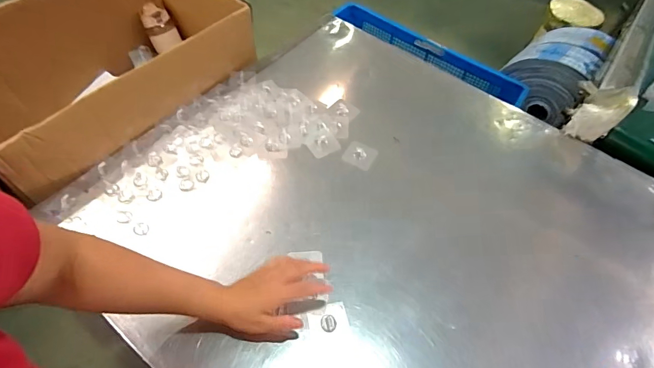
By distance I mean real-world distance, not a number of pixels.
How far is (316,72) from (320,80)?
2.7 cm

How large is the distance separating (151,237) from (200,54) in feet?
1.261

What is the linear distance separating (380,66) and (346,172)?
0.302 meters

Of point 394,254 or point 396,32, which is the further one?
point 396,32

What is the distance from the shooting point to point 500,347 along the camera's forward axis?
1.775 ft

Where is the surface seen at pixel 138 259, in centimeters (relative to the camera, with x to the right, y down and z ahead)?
(-21.9, 8.7, 45.0)

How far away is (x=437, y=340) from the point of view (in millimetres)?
546

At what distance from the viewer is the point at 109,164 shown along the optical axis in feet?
2.221

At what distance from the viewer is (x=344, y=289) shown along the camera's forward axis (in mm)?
585

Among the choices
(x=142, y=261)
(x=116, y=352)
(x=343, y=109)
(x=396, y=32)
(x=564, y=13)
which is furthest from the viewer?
(x=564, y=13)

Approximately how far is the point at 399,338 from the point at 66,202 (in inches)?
22.09

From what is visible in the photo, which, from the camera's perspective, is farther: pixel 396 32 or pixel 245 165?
pixel 396 32

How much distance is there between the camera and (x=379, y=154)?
0.741 meters

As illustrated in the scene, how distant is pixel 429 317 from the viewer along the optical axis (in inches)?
22.11

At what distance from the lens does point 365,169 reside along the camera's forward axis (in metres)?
0.721

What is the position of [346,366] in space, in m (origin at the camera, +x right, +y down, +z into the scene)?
(0.027, 0.250, 0.529)

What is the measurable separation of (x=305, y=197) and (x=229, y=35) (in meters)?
0.394

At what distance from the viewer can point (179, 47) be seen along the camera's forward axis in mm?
731

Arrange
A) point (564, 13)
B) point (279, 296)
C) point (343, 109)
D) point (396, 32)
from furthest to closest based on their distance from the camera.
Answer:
point (564, 13) > point (396, 32) > point (343, 109) > point (279, 296)

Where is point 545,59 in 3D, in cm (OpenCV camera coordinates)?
(89.5, -51.2, 158.4)

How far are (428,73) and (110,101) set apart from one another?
63.6 centimetres

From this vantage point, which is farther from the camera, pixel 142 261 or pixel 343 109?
pixel 343 109

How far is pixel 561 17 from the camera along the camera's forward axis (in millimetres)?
2103
